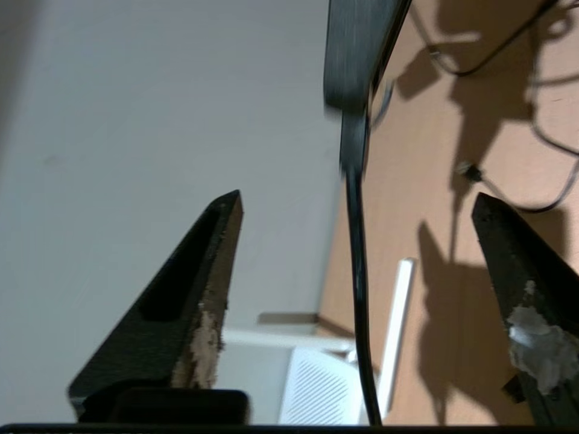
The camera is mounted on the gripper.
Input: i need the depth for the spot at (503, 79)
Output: about 38.1 centimeters
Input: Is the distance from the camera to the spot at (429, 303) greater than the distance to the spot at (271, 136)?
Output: no
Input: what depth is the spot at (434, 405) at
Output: about 38.5 centimeters
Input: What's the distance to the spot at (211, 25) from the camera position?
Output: about 42.6 centimeters
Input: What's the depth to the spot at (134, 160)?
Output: about 38.4 centimeters
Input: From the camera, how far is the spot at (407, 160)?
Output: about 46.5 centimeters
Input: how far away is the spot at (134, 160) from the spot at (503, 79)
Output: about 37.0 centimeters
